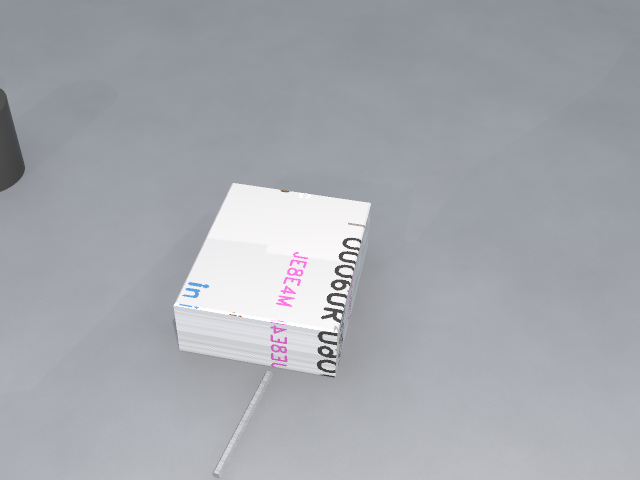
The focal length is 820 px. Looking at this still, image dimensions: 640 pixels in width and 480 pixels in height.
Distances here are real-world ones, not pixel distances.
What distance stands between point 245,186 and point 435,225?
10.2 cm

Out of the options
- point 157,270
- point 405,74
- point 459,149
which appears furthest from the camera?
point 405,74

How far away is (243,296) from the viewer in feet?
1.13

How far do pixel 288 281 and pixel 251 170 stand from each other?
12.6cm

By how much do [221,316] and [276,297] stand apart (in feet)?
0.08

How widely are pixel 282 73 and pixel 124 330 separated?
24.0 cm

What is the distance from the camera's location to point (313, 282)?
35.2 centimetres

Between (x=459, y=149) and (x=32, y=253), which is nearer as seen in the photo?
(x=32, y=253)

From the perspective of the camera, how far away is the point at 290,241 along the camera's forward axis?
0.37 metres

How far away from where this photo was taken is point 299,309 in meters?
0.34

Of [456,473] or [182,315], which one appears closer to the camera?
[456,473]

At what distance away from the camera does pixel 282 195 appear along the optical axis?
39.8 centimetres

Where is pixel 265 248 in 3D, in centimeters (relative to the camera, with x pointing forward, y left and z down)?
(36.8, 2.4, 0.4)

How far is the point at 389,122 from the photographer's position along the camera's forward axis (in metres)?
0.50

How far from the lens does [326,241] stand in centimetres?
37.3

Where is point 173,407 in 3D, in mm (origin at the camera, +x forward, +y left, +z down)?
(338, 60, 69)

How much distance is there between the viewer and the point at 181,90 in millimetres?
525

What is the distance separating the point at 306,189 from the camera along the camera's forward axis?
450mm

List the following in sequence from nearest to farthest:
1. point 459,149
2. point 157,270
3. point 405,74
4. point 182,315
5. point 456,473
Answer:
point 456,473
point 182,315
point 157,270
point 459,149
point 405,74

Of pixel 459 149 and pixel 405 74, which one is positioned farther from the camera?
pixel 405 74

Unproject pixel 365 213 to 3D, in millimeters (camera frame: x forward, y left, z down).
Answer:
(389, -22, -13)

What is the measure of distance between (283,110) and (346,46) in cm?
9.4
